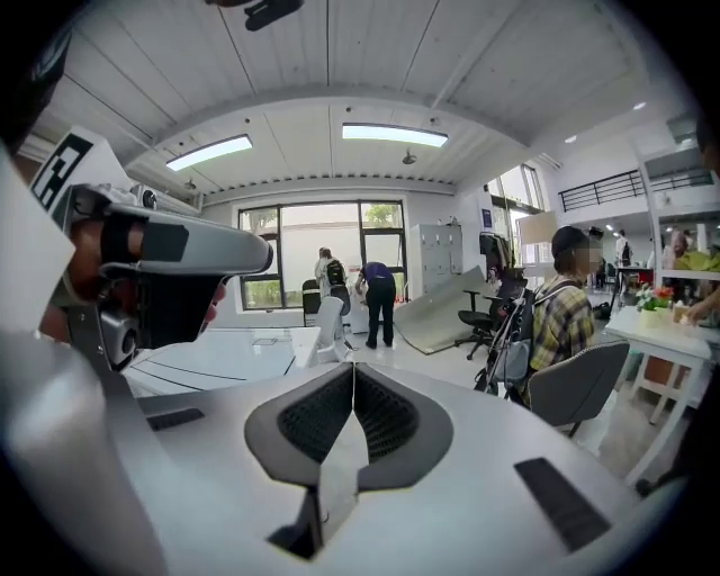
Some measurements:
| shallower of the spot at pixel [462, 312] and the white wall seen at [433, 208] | The spot at pixel [462, 312] |
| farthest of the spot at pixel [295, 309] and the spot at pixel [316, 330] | The spot at pixel [295, 309] |
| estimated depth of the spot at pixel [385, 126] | 1.35m |
